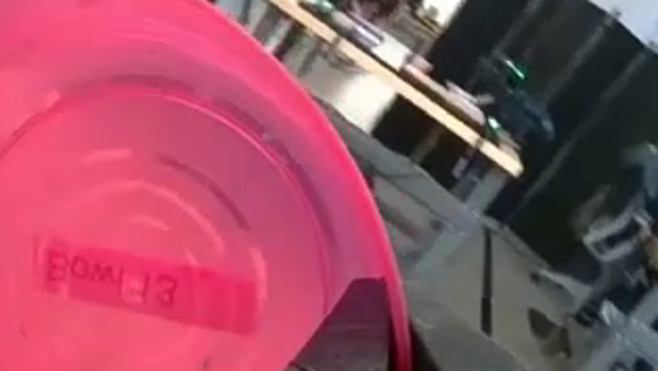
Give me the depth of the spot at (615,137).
About 3945 millimeters
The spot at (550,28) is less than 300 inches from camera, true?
Yes
